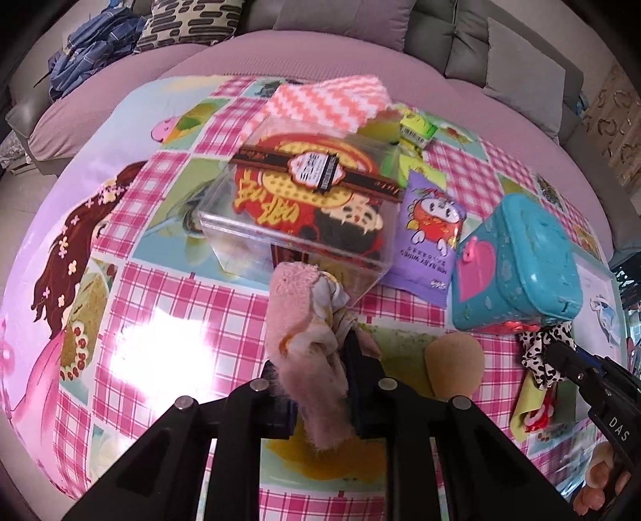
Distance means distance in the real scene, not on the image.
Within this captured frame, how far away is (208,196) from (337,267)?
0.072 meters

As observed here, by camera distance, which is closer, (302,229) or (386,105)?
(302,229)

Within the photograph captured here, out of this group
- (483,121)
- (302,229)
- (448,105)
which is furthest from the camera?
(483,121)

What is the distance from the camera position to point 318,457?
0.117 meters

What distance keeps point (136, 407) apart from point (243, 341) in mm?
93

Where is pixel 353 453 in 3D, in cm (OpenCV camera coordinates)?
(2.0, 10.8, 12.1)

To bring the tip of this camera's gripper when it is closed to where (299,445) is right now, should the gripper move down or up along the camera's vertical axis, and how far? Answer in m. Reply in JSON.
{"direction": "down", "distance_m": 0.065}

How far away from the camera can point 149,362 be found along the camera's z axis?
124 millimetres

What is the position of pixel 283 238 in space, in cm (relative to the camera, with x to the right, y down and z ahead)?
(-1.6, -1.6, 10.7)

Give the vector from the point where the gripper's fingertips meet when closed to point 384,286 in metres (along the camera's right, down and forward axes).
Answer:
(0.046, -0.028, 0.037)

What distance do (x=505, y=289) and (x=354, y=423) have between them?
4.25 inches

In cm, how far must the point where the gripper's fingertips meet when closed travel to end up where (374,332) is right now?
4.3

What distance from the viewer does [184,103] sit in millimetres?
231

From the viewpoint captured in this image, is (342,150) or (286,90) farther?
(286,90)

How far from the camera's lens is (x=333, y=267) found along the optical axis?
113mm

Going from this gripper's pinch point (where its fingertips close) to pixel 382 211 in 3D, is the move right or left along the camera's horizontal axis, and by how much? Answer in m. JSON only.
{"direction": "right", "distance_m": 0.032}

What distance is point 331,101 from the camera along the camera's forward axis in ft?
0.559

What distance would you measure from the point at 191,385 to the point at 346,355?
0.100 meters

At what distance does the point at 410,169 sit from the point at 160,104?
1.116 ft

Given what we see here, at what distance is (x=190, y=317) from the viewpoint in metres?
0.140

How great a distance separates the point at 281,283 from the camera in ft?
0.331

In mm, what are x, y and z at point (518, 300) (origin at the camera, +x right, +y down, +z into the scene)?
(106, 13, 100)

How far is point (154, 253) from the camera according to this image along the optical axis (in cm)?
15.2

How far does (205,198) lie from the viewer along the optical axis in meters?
0.107

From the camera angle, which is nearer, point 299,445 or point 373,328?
point 299,445

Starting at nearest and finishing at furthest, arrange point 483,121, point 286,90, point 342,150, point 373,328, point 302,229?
point 302,229, point 342,150, point 373,328, point 286,90, point 483,121

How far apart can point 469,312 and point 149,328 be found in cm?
21.5
